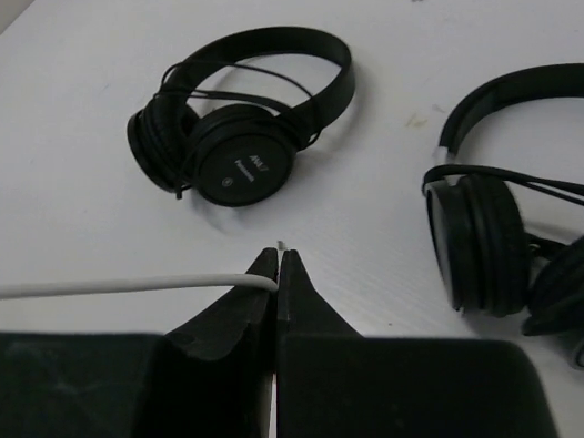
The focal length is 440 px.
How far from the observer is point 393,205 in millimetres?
270

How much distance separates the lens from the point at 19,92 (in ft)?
1.690

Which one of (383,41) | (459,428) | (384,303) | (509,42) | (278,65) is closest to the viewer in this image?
(459,428)

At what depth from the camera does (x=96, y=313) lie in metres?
0.318

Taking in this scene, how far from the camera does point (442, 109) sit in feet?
0.948

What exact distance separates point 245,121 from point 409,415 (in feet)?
0.807

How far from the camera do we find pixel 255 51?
37.3cm

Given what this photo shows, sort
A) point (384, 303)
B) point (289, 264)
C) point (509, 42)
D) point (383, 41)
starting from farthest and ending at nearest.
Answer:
point (383, 41)
point (509, 42)
point (384, 303)
point (289, 264)

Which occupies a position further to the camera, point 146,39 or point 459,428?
point 146,39

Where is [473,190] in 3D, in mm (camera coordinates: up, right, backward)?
(13, 79, -188)

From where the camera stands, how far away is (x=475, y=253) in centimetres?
18.1

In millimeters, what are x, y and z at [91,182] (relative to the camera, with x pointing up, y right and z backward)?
(33, -178, -387)

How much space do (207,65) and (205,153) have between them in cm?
14.1

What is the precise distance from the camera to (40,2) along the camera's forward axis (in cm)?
62.1

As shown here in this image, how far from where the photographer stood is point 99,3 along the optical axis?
550 millimetres

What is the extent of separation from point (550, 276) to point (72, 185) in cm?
38.0

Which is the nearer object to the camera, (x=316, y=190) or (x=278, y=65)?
(x=316, y=190)

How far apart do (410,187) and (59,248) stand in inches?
11.23

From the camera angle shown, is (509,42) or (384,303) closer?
(384,303)

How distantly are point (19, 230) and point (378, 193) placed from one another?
32.4cm

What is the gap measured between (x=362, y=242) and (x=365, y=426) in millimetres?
240

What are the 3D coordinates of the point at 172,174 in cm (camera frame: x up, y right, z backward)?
(3.0, -8.1, -29.5)

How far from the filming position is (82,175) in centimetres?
39.6
